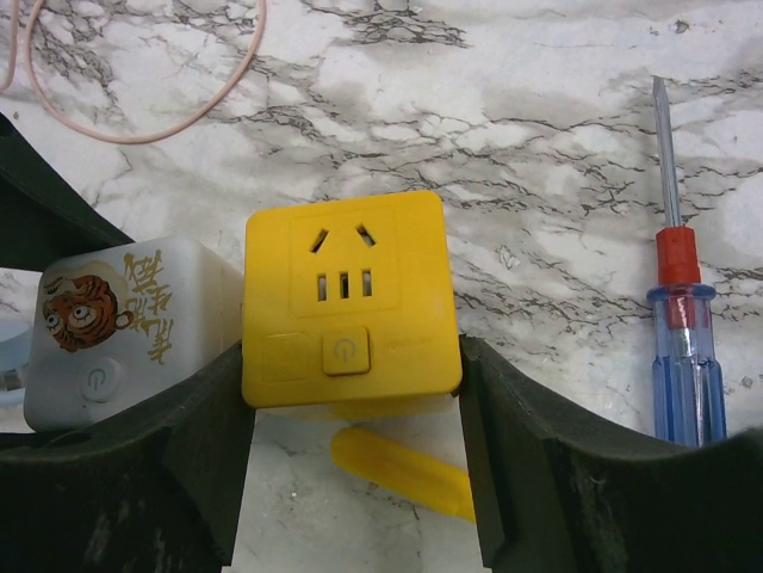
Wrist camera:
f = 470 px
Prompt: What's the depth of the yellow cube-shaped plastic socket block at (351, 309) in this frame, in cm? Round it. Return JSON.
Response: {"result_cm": 13}

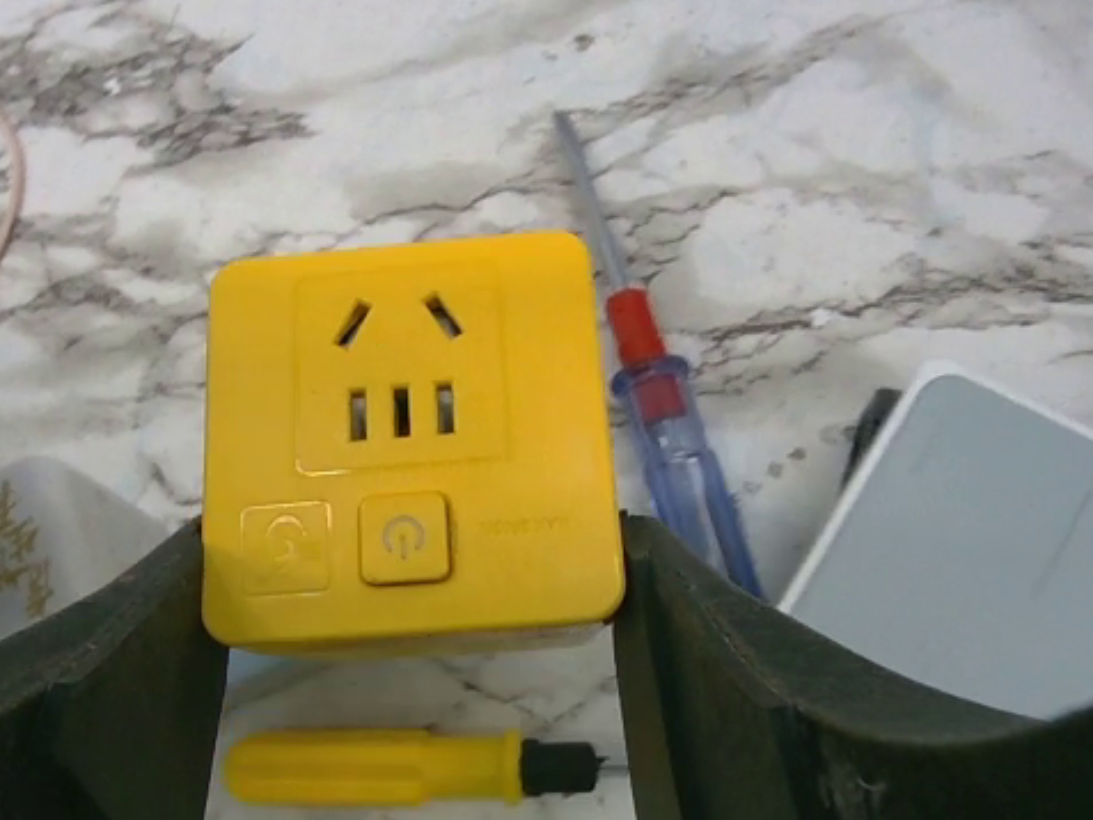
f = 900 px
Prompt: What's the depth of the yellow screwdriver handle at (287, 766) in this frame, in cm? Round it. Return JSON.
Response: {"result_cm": 24}

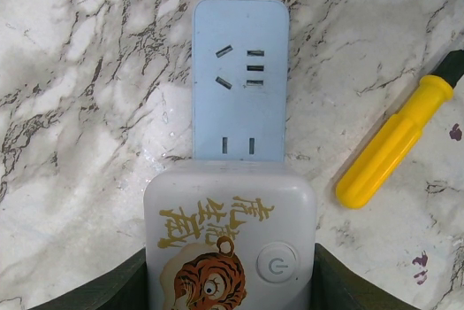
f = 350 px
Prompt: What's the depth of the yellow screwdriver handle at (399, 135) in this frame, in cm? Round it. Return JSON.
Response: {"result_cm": 18}

